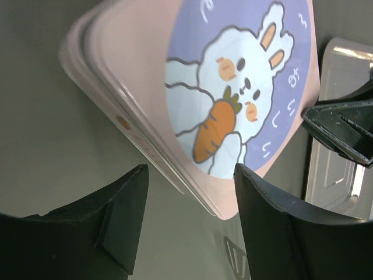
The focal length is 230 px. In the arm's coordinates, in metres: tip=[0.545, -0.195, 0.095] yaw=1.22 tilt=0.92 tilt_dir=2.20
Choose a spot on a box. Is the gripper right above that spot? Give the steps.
Box: at (233, 105)
Going straight down, the gripper lands at: (187, 168)
Gap right in the picture ≈ 0.038 m
Gap up in the picture ≈ 0.042 m
Picture right, in the arm's axes = (cos(yaw), sin(yaw)) = (cos(1.22), sin(1.22)) = (0.344, 0.939)
Picture up, in the arm's axes = (-sin(yaw), cos(yaw)) = (-0.939, 0.344)
Move = gap right × picture right + gap up × picture up = 0.038 × (0.344, 0.939) + 0.042 × (-0.939, 0.344) = (-0.026, 0.050) m
New position = tip + move = (0.545, -0.195) + (-0.026, 0.050) = (0.519, -0.145) m
Length of the move = √((-0.026)² + 0.050²) = 0.056 m
Lined up (within 0.02 m)? 0.056 ≥ 0.02, so no
